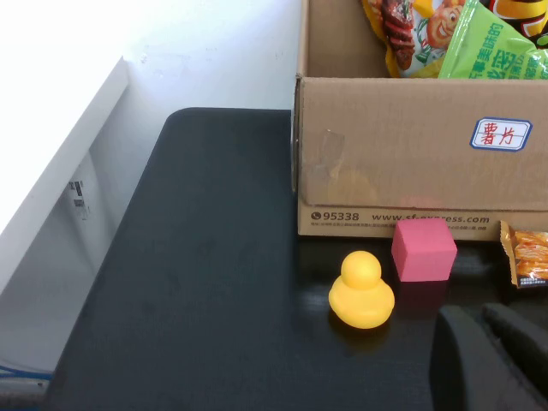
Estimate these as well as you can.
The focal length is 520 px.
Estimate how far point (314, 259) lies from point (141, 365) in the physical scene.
15.9cm.

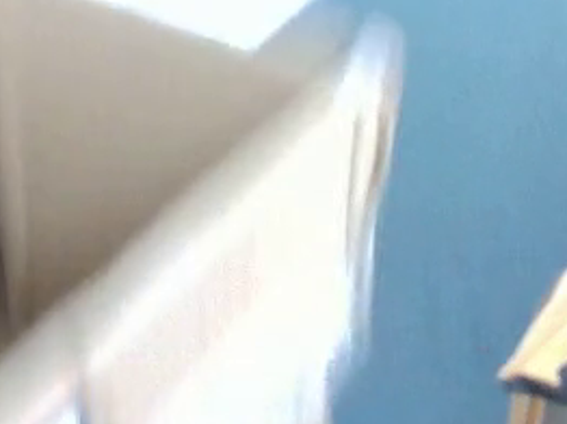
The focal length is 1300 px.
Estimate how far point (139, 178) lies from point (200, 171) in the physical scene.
3.2cm.

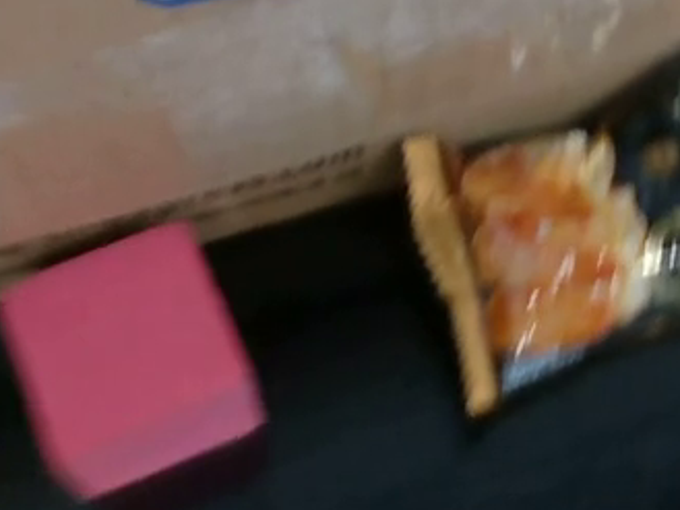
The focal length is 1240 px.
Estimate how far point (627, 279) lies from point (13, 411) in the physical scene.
13.2cm.

